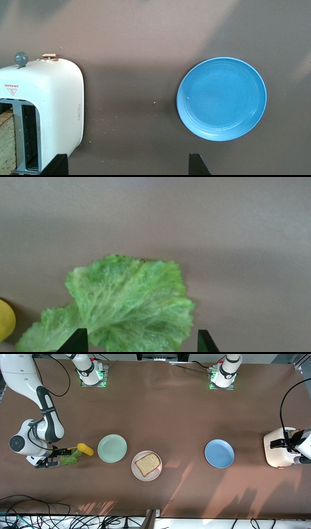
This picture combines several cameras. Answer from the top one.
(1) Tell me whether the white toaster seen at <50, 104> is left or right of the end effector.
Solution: Left.
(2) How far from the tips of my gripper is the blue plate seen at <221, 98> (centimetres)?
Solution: 37.7 centimetres.
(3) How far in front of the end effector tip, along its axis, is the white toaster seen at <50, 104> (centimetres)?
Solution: 19.1 centimetres.
